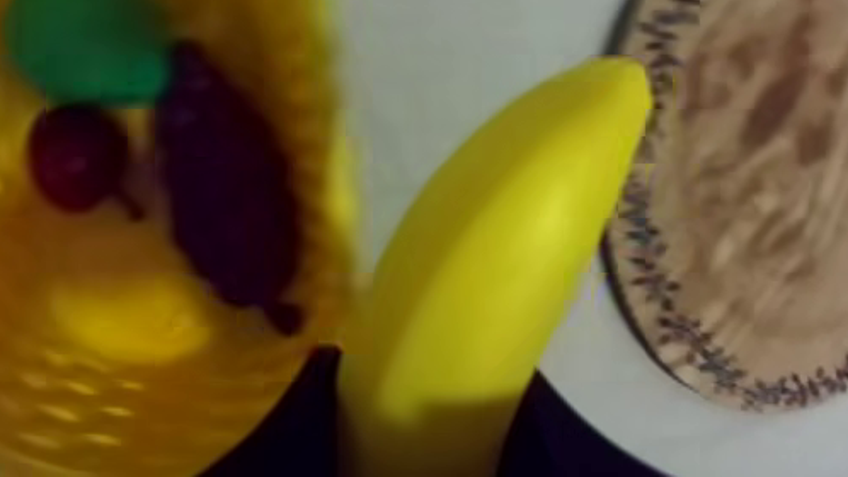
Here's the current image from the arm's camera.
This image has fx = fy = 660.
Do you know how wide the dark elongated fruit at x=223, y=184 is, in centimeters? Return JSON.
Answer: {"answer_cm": 5.2}
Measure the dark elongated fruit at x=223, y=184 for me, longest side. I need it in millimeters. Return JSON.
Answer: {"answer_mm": 113}
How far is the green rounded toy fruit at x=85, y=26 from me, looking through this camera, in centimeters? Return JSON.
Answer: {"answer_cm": 24.1}
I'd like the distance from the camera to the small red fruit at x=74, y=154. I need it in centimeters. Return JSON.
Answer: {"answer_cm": 26.5}
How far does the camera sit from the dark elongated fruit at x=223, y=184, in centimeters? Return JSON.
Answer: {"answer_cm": 25.6}
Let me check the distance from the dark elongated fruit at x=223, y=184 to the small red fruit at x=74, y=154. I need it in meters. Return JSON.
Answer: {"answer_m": 0.075}
